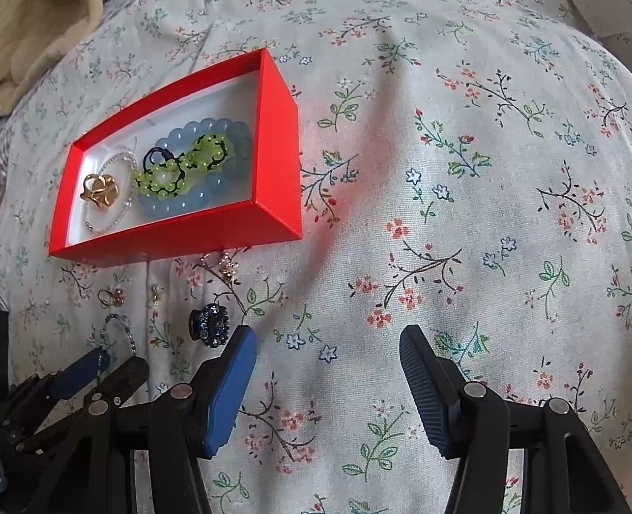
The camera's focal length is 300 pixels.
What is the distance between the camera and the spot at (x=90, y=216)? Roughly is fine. 18 centimetres or so.
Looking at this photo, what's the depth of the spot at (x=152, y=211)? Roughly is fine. 15 centimetres.
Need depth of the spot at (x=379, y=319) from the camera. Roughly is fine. The camera is 14 centimetres from the spot at (x=379, y=319).
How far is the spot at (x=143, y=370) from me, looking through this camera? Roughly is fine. 16 centimetres, roughly.
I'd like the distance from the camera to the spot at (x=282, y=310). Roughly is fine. 15 centimetres from the camera.
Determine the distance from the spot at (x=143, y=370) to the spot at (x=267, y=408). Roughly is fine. My estimate is 9 centimetres.
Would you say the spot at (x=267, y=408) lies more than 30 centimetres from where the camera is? No
